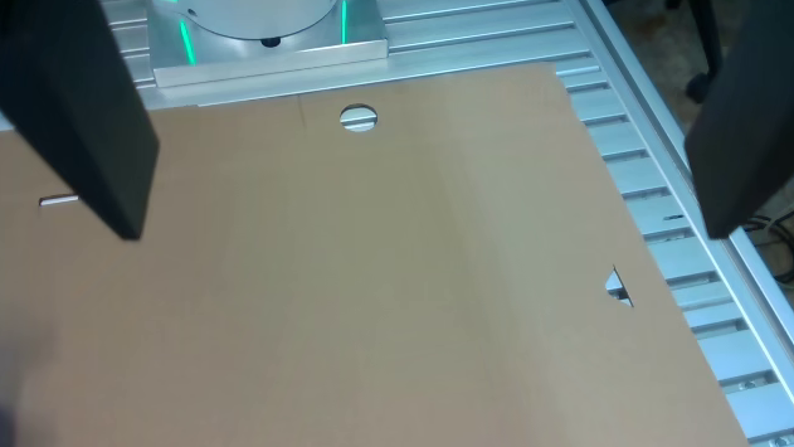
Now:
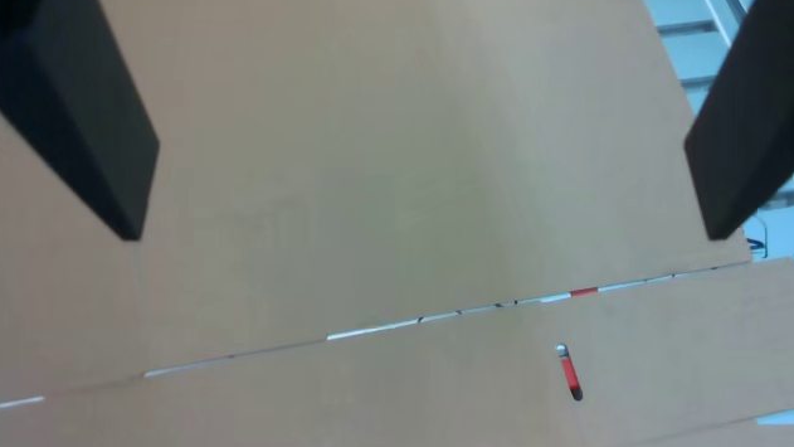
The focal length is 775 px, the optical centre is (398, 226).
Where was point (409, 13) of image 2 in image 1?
[486, 378]
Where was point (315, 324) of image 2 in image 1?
out of view
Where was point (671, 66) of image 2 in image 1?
[738, 423]
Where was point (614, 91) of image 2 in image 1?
out of view
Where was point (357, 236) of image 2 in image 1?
out of view
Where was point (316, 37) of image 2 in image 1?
[403, 410]
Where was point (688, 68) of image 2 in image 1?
[755, 425]
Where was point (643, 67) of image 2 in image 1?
[712, 426]
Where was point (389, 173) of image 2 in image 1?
out of view
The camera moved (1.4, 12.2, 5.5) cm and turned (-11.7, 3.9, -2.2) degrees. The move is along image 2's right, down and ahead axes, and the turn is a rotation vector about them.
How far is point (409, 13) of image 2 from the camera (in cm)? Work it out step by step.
Same point in image 1: (486, 378)
Lens distortion: small
Without the rotation = (486, 378) rotated by (11.7, -3.9, 2.2) degrees = (429, 220)
Shift in y = 220 - 13 = 207 px
Pixels from centre = 220 - 226 = -6 px
Depth = (focal length × move down - pixels from centre × move ahead) / shift = (775 × 12.2 - (-6) × 5.5) / 207 = (9455 - (-33)) / 207 = 9488 / 207 = 45.8 cm
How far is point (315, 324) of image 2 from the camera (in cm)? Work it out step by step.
Same point in image 1: out of view, so can't triangulate
Depth by eye ≈ 37.1 cm
